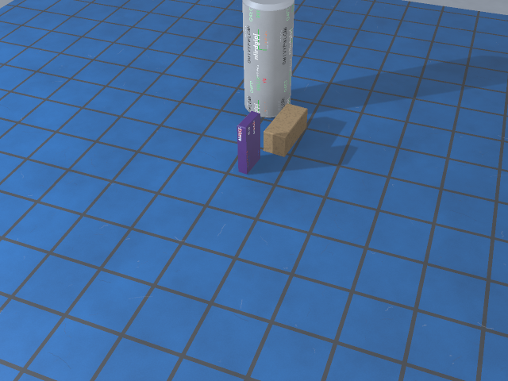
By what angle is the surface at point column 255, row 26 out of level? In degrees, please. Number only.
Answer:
90
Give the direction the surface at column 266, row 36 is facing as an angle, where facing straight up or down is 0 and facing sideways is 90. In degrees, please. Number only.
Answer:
90
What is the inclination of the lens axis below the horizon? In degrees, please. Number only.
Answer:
41
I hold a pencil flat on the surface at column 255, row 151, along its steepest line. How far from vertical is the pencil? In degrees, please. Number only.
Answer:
0
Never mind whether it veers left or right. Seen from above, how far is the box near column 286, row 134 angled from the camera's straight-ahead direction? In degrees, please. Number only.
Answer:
27
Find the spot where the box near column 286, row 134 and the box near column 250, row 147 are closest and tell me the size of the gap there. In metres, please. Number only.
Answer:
0.014
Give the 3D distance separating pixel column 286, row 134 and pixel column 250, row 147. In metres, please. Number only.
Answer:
0.045
